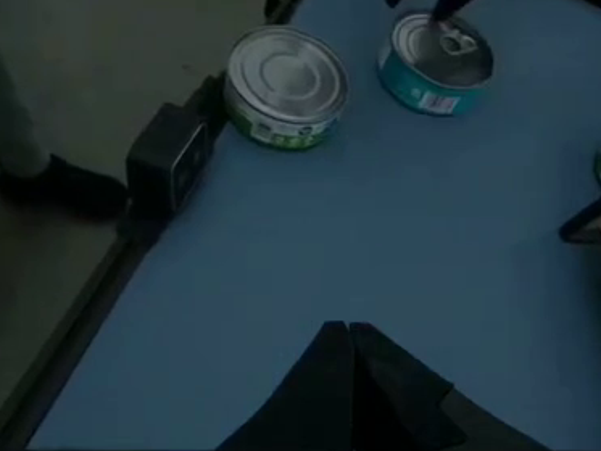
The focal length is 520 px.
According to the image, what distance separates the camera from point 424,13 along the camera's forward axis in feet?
1.38

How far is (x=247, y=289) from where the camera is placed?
30.5 cm

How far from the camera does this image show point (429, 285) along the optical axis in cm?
33.7

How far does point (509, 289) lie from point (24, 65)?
1.36 meters

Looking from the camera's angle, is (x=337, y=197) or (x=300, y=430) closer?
(x=300, y=430)

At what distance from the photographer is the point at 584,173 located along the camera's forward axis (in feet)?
1.39

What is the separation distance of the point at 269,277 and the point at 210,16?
4.678ft

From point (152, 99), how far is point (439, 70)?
111.9 centimetres

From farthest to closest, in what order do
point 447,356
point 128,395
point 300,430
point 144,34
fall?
point 144,34 > point 447,356 > point 128,395 > point 300,430

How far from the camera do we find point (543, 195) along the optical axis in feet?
1.31

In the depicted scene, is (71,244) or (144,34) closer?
(71,244)

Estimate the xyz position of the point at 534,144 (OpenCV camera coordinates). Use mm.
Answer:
(188, -65, 424)

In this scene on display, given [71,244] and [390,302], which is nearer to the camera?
[390,302]

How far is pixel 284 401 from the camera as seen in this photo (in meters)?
0.07

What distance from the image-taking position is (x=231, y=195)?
332 mm

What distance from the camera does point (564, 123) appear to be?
1.462 feet

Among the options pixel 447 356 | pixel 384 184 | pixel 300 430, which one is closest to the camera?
pixel 300 430

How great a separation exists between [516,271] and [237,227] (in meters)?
0.19

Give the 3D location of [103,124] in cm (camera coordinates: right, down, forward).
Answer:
(-48.4, -24.7, 130.7)

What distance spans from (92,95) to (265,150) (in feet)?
3.74

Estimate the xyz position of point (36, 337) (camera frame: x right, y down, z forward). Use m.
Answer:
(-0.524, 0.223, 1.028)

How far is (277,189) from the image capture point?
343 mm

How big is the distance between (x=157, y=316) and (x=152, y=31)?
1.38 metres
